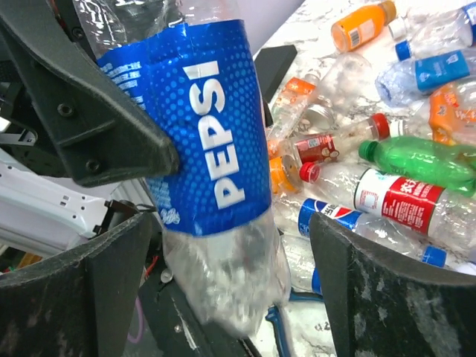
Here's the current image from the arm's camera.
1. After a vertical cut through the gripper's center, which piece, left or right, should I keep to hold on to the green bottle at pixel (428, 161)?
Right.
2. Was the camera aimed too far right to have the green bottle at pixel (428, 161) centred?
No.
